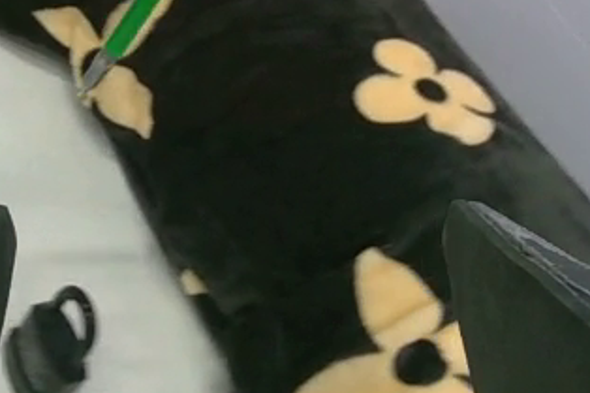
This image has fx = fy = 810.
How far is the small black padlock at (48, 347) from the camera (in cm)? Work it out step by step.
Real span ≈ 5.0 cm
Opposite edges: (19, 323), (83, 376)
Span in pixels = √((83 − 19)² + (376 − 323)²) = 83 px
Distance = focal length × real span / span in pixels = 810 × 5.0 / 83 = 48.8 cm
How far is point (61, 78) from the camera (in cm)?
69.0
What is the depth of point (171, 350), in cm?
56.2
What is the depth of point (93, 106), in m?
0.641
